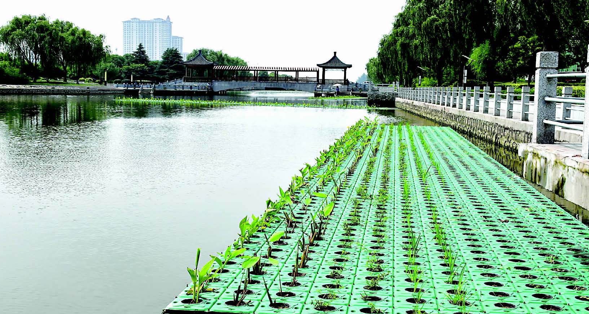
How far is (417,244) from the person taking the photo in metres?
4.86

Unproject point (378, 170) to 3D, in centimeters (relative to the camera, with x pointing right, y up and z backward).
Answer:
(135, -22, -951)

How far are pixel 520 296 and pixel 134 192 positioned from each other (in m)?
5.53

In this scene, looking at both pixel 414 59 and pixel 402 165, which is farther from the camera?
pixel 414 59

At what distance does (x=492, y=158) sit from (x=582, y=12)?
978 cm

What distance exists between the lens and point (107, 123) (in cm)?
2055

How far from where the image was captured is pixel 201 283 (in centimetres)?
373

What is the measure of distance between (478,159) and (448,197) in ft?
13.9

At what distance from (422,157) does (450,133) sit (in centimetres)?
636

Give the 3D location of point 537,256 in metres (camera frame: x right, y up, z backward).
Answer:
(1.90, -0.78, -4.61)

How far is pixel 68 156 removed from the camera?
1135 centimetres

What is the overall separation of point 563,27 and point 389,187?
14.7 metres

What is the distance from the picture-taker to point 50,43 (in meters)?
56.8

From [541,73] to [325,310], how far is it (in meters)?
3.29

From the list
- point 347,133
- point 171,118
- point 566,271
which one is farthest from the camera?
point 171,118

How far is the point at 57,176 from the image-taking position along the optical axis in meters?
9.08

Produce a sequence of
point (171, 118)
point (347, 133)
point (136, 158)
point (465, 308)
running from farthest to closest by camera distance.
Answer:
point (171, 118), point (347, 133), point (136, 158), point (465, 308)

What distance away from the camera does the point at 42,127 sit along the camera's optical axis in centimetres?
1799

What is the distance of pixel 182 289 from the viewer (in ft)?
14.1

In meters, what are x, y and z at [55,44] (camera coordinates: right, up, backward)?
(-22.98, 10.82, -56.92)

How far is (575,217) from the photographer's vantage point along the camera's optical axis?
6.61m

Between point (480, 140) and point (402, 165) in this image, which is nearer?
point (402, 165)

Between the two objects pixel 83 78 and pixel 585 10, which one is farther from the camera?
pixel 83 78
